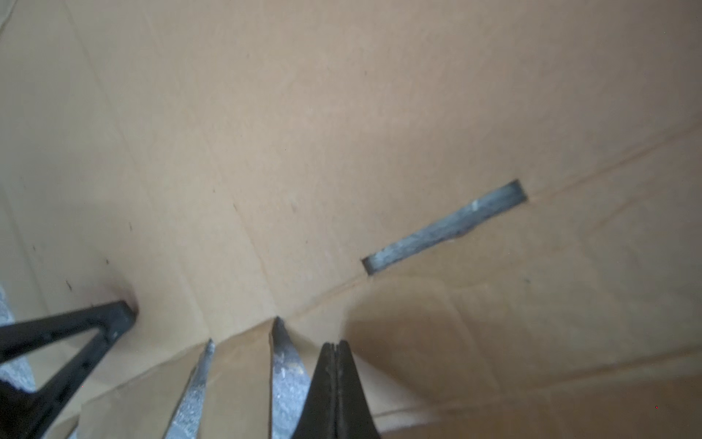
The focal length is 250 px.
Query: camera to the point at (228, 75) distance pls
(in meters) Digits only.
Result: 0.117
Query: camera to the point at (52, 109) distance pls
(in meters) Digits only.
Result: 0.175
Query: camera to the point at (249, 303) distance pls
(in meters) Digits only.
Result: 0.122
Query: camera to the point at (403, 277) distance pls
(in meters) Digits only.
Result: 0.094
